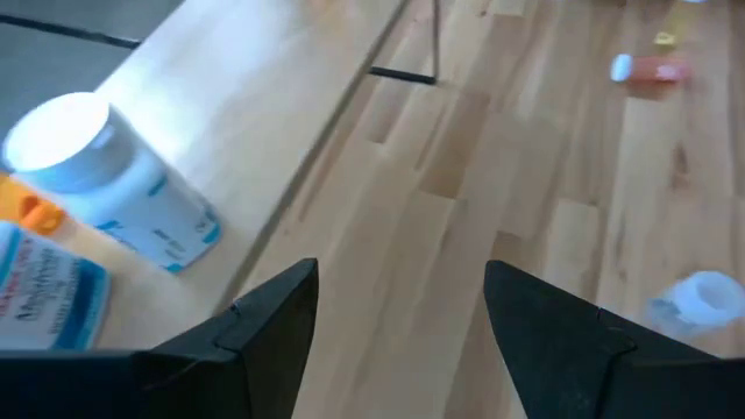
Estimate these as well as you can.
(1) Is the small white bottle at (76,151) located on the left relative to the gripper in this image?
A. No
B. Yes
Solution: B
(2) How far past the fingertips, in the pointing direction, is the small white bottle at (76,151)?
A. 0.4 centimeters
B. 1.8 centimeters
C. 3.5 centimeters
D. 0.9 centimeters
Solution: C
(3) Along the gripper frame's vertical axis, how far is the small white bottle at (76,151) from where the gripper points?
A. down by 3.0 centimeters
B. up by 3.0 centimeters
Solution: B
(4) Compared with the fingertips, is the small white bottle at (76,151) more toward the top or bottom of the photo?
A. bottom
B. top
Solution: B
